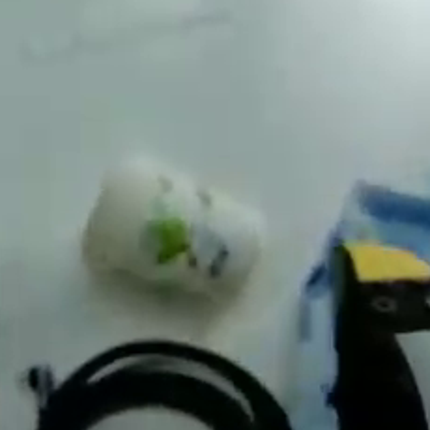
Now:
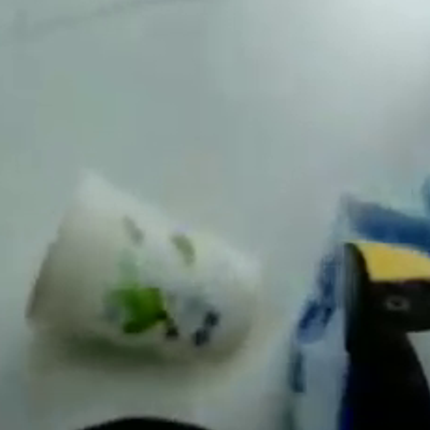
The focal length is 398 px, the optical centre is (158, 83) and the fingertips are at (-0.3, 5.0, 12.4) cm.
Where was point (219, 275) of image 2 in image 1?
[231, 219]
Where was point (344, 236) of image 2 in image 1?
[353, 215]
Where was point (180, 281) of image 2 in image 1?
[199, 219]
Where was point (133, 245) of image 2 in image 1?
[164, 193]
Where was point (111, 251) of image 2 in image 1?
[147, 196]
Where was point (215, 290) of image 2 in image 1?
[227, 228]
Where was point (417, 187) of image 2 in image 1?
[429, 174]
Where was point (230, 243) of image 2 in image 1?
[245, 204]
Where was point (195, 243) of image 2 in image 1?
[214, 197]
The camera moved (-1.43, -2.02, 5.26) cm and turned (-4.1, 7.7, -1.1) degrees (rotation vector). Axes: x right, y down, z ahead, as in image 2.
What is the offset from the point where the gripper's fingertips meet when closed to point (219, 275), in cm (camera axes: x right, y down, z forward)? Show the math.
Match in image 1: (231, 219)
Lens distortion: too large to triangulate
Estimated depth ~ 13.8 cm
Right of the camera ~ 2.3 cm
Down from the camera ~ 7.3 cm
From the fingertips = (right, down, depth) - fingertips = (2.3, 7.3, 13.8) - (-0.3, 5.0, 12.4) = (2.6, 2.3, 1.4) cm
Would closing now pinch that exact spot? no
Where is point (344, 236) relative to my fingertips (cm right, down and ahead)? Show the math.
Match in image 1: (353, 215)
Lens distortion: noticeable, but triangulation still works here
Without the rotation = (353, 215) rotated by (4.1, -7.7, 1.1) degrees = (285, 181)
Shift in x = 285 - 344 = -59 px
Pixels from centre = 285 - 158 = 127 px
Depth = (focal length * move right - pixels from centre * move ahead) / shift = (398 * (-1.43) - 127 * 5.26) / (-59) = (-569.14 - 668.02) / (-59) = -1237.16 / (-59) = 21.0 cm
Right of the camera ~ 11.3 cm
Down from the camera ~ 9.3 cm
From the fingertips = (right, down, depth) - fingertips = (11.3, 9.3, 21.0) - (-0.3, 5.0, 12.4) = (11.6, 4.3, 8.6) cm
Would closing now pinch that exact spot? no
